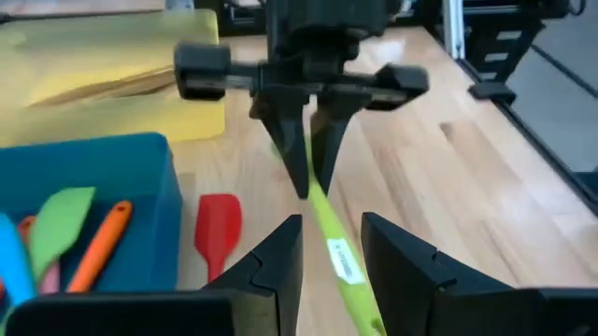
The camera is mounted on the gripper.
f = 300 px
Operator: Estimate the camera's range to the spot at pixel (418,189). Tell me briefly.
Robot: The range from the camera to the spot at pixel (418,189) is 11.7 inches.
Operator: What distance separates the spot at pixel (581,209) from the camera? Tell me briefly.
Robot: Measured from the camera, the spot at pixel (581,209) is 11.2 inches away.
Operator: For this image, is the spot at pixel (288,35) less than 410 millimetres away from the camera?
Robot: yes
